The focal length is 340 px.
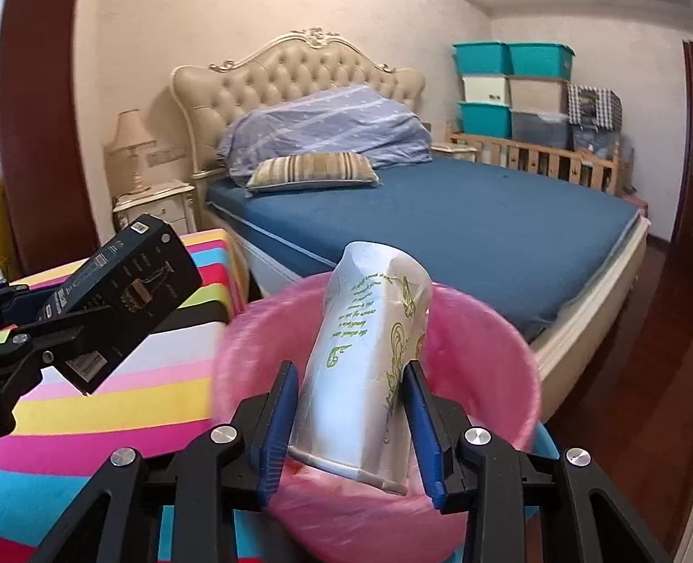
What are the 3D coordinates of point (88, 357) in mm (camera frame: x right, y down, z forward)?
(-105, 30, 106)

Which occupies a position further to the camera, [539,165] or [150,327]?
[539,165]

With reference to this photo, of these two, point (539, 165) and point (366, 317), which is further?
point (539, 165)

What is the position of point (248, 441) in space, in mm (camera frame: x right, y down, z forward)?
(-24, 39, 74)

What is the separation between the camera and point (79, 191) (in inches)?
28.95

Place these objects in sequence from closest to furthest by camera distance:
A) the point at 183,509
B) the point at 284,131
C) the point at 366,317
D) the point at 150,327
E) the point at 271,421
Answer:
the point at 183,509 → the point at 271,421 → the point at 366,317 → the point at 150,327 → the point at 284,131

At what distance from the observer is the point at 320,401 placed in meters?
0.09

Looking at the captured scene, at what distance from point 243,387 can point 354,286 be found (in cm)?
15.1

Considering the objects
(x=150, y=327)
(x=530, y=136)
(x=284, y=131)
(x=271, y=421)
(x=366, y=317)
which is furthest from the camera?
(x=530, y=136)

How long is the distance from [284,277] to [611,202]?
5.096ft

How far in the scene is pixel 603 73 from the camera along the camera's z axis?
89.15 inches

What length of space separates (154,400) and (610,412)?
1.48 meters

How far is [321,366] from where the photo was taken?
10.1cm

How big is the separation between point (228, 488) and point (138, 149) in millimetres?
2255

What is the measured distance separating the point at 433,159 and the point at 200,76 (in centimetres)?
166.2

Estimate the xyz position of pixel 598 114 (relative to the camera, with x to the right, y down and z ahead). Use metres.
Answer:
(2.036, -1.368, 1.945)

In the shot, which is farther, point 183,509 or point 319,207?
point 319,207

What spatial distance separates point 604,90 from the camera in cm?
181.4

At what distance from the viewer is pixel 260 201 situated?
133.3 cm

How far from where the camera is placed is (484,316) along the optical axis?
0.28 metres

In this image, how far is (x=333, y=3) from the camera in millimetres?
2067

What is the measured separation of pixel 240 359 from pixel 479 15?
4.62 metres

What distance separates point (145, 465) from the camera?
0.06m
